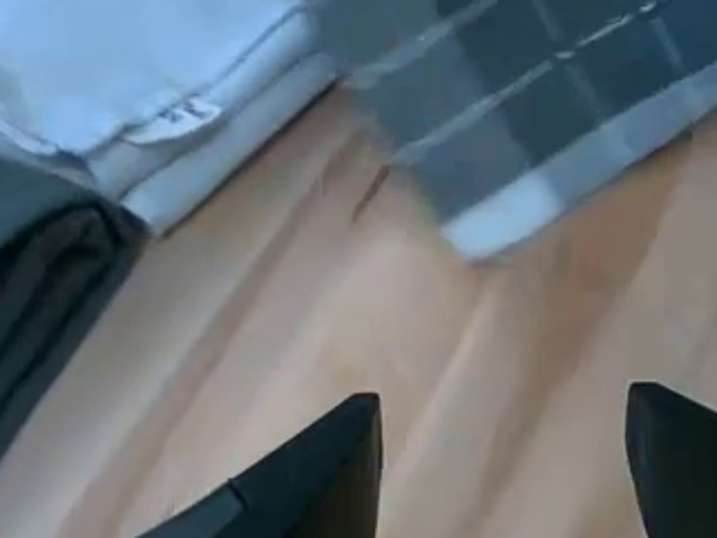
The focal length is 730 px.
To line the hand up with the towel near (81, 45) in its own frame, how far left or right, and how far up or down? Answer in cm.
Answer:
left by 17.1 cm and up by 4.8 cm
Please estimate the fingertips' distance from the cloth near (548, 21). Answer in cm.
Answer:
20.0 cm
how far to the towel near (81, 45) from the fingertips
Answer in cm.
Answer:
29.2 cm
